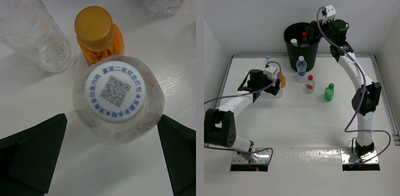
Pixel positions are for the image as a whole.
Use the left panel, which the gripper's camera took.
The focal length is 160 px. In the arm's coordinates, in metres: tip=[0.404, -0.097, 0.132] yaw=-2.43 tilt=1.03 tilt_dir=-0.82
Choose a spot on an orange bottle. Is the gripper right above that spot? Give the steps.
Orange bottle: at (97, 36)
Where the gripper would land: (117, 120)
Gap right in the image ≈ -0.012 m
Gap up in the image ≈ 0.080 m
Image right, in the arm's axes = (cos(yaw), sin(yaw)) = (cos(-2.43), sin(-2.43)) = (-0.757, -0.653)
Image up, in the arm's axes = (-sin(yaw), cos(yaw)) = (0.653, -0.757)
Move = gap right × image right + gap up × image up = -0.012 × (-0.757, -0.653) + 0.080 × (0.653, -0.757) = (0.061, -0.053) m
Goal = tip + move = (0.404, -0.097) + (0.061, -0.053) = (0.465, -0.150) m
Length of the move = √(0.061² + (-0.053)²) = 0.081 m
Lined up (within 0.02 m)? 0.081 ≥ 0.02, so no
